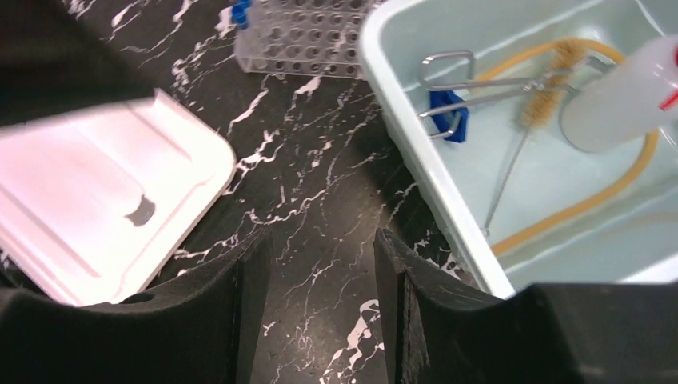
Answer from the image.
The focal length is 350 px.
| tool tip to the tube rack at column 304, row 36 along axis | 25.7 cm. |
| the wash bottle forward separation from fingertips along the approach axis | 14.0 cm. |
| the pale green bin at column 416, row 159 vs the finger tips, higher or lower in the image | Higher. |
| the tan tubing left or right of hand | Right. |
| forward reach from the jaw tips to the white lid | 15.2 cm. |
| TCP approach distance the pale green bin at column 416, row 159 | 6.0 cm. |
